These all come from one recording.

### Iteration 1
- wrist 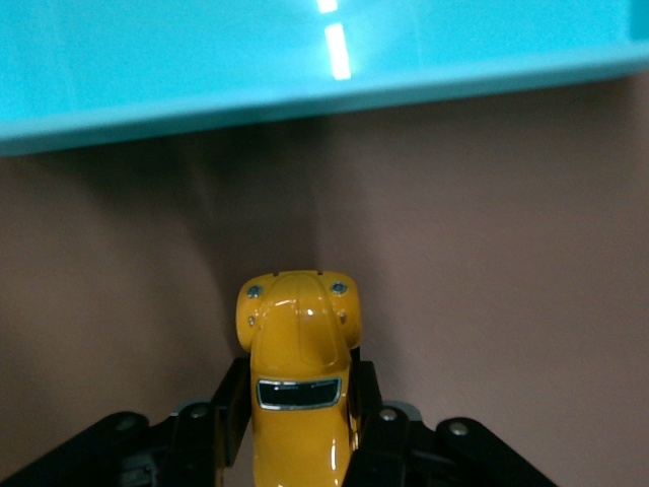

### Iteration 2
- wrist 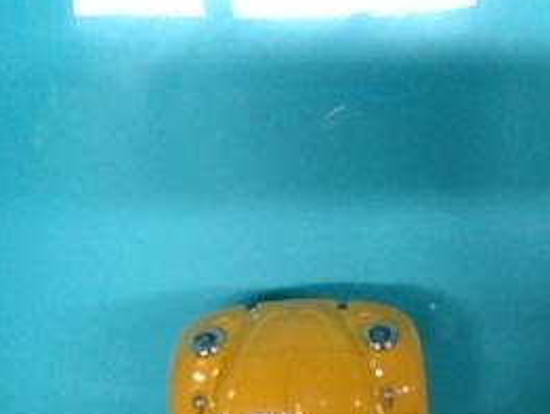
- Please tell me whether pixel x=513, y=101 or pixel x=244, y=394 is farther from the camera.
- pixel x=513, y=101
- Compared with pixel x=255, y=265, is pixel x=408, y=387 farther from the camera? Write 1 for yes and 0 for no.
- 0
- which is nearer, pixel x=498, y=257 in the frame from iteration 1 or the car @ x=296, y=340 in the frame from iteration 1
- the car @ x=296, y=340 in the frame from iteration 1
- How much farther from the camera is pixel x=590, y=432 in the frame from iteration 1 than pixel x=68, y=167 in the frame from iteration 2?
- 1.8 in
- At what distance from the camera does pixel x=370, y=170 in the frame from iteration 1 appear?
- 7.7 in
